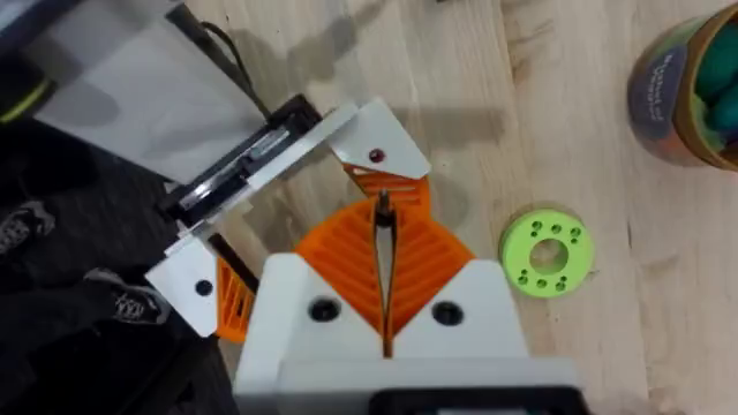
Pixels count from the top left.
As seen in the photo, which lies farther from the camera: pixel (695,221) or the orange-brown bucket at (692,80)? Pixel (695,221)
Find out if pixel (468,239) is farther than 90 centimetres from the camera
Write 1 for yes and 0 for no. 0
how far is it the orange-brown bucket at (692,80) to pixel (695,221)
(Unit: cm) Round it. 18 centimetres
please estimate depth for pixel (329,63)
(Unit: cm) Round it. 40 centimetres
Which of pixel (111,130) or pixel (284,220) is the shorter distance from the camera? Pixel (111,130)
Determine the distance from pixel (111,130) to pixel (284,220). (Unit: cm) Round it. 27 centimetres
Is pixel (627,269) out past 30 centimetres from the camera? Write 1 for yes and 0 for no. 1
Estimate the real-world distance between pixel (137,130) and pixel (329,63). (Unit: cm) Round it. 25 centimetres
